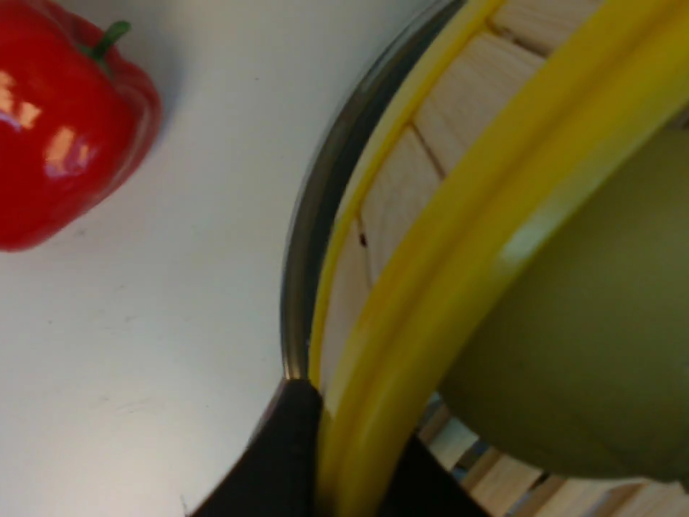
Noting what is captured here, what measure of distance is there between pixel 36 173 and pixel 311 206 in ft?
0.298

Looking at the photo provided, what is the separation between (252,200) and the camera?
0.273 metres

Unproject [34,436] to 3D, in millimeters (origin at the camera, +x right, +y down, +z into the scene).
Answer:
(-129, 74, 265)

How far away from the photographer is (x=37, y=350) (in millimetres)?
264

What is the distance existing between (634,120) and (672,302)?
0.051 meters

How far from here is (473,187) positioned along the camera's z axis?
78 millimetres

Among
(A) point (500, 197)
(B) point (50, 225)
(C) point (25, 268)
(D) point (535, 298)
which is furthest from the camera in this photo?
(C) point (25, 268)

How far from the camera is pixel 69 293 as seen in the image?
26.4cm

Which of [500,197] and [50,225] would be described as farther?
[50,225]

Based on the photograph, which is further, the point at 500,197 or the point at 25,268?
the point at 25,268

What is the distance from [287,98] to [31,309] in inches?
5.41

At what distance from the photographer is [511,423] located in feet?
0.396

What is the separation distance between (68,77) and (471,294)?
0.581ft

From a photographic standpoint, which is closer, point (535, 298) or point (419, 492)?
point (419, 492)

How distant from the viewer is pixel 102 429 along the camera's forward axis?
26.9 cm

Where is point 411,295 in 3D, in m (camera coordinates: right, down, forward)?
(0.008, 0.005, 0.080)

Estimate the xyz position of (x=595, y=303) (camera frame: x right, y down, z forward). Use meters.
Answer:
(0.041, 0.007, 0.109)

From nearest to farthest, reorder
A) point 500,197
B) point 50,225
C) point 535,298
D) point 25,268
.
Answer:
1. point 500,197
2. point 535,298
3. point 50,225
4. point 25,268

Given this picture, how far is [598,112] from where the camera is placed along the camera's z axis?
0.069 metres

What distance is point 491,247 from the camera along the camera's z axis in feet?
0.237

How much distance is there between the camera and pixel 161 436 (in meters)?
0.272

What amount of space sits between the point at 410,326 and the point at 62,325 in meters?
0.224

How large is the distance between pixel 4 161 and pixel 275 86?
0.369 feet
